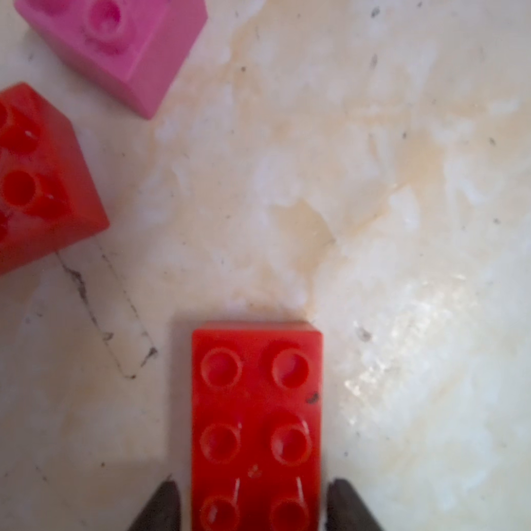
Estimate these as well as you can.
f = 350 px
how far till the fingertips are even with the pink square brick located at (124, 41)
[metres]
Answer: Approx. 0.03 metres.
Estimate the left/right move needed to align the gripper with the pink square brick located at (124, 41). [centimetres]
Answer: My estimate is 3 centimetres left.
